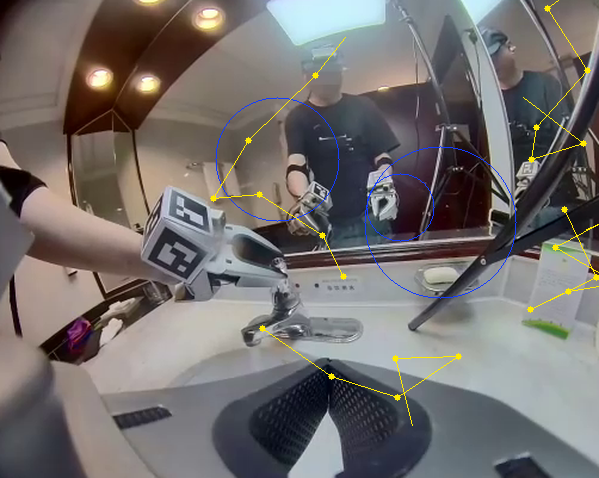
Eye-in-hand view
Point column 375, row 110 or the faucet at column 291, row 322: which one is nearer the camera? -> faucet at column 291, row 322
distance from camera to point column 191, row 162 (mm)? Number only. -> 1582
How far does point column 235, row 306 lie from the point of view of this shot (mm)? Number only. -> 530
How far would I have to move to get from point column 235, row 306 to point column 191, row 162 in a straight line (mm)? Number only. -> 1622
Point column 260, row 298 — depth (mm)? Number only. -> 505
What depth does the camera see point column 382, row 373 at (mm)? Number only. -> 73
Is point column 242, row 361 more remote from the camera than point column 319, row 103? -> no
